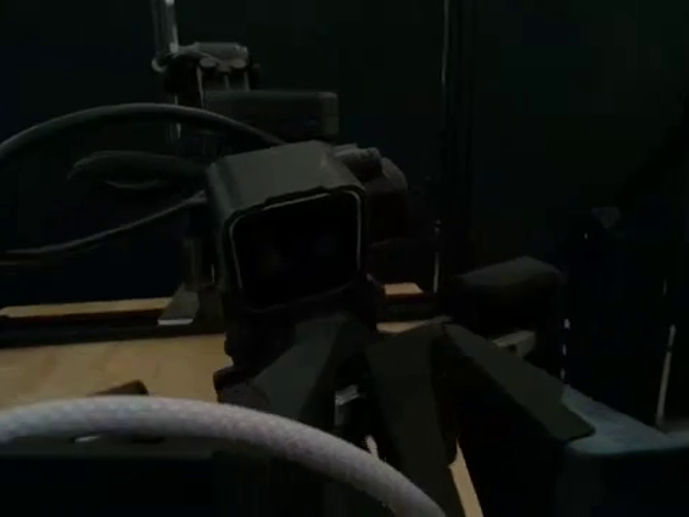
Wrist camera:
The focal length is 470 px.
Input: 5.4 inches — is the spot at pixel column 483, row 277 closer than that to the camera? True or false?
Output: False
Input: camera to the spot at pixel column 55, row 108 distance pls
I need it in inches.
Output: Its depth is about 41.5 inches.
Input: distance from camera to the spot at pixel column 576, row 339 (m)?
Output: I'd say 0.779 metres.
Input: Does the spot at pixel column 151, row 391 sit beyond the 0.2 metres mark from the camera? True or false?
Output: True
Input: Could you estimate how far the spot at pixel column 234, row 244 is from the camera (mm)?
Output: Somewhere near 157 millimetres.
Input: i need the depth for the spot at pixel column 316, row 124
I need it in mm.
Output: I'd estimate 222 millimetres.
